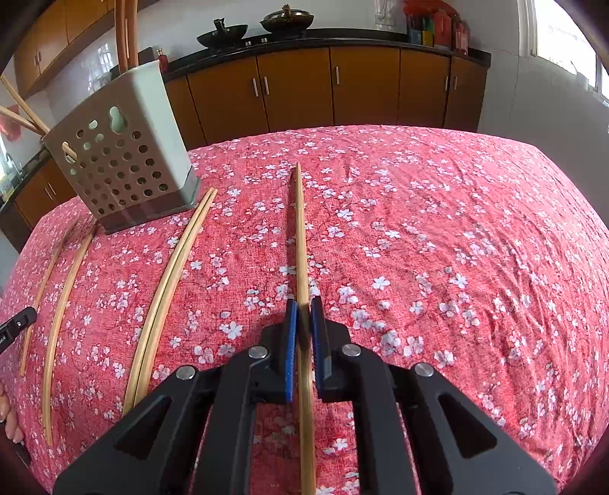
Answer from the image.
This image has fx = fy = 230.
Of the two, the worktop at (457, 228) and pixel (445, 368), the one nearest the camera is pixel (445, 368).
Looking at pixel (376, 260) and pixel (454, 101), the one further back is pixel (454, 101).
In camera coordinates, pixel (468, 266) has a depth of 14 cm.
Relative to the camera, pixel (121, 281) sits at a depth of 16 cm.
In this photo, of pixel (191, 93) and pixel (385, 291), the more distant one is pixel (191, 93).
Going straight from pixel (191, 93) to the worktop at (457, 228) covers 135 cm.
